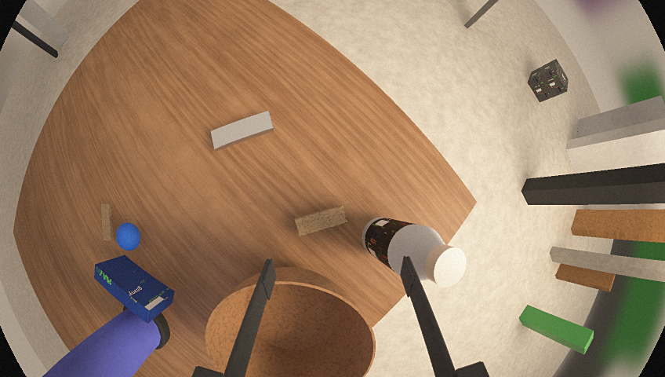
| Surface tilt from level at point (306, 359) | 73 deg |
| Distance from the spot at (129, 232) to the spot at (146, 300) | 9.3 centimeters |
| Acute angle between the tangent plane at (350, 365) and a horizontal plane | 84 deg |
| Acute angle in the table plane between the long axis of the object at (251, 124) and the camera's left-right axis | 18 deg |
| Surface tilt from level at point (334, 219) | 0 deg |
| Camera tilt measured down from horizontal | 82 deg |
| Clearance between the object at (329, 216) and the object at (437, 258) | 2.8 centimeters |
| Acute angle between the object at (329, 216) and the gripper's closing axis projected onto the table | 14 deg |
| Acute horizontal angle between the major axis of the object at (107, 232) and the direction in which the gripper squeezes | 89 deg |
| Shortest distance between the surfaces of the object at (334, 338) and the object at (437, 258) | 4.6 centimeters |
